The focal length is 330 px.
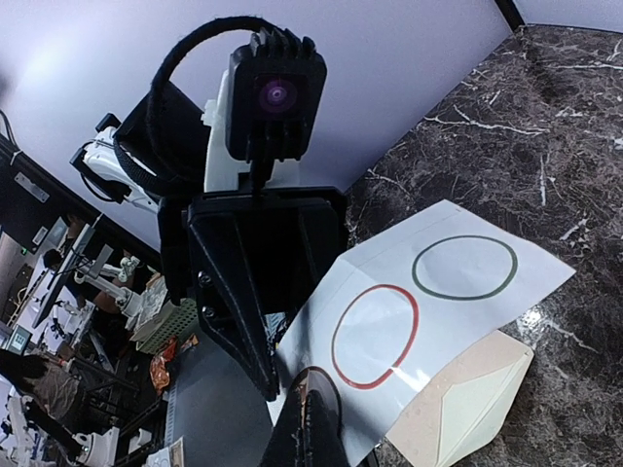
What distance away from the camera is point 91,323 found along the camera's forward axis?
2.868 meters

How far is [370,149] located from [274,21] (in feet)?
1.072

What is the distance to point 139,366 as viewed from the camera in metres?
2.714

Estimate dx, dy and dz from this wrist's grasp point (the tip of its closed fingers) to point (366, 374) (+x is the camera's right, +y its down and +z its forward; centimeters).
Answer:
(1.9, -1.0, 0.0)

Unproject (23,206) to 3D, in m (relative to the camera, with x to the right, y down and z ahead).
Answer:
(-0.712, -0.071, 0.647)

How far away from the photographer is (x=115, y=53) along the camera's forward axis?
0.508 m

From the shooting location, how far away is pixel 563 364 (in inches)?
8.60

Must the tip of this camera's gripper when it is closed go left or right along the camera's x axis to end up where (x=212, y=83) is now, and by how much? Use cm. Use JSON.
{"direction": "left", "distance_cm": 17.0}

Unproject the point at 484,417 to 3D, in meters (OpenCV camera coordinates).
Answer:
(0.169, 0.170, 0.245)

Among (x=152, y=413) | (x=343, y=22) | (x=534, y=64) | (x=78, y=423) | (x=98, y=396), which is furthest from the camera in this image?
(x=98, y=396)

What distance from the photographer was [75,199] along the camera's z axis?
24.52 inches

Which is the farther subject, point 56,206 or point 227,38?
point 56,206

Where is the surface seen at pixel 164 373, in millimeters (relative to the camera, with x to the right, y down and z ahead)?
(-341, 343, 728)

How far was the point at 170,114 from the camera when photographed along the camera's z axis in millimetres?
193

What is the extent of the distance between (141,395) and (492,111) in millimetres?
3167

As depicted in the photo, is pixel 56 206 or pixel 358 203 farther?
pixel 56 206

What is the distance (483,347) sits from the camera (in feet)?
0.951

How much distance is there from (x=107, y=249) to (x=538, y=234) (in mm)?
929

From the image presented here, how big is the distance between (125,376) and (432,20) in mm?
3433

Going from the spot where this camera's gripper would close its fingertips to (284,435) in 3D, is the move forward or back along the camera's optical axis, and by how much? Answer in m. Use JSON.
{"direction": "back", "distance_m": 0.025}

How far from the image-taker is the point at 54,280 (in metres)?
0.709

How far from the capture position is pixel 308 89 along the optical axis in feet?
0.400

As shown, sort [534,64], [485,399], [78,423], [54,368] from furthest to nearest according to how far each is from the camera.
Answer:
[54,368] → [78,423] → [534,64] → [485,399]

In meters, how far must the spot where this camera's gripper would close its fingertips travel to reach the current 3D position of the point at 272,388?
0.016

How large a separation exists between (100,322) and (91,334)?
169 millimetres

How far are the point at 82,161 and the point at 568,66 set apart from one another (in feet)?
2.506

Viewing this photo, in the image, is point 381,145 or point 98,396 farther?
point 98,396
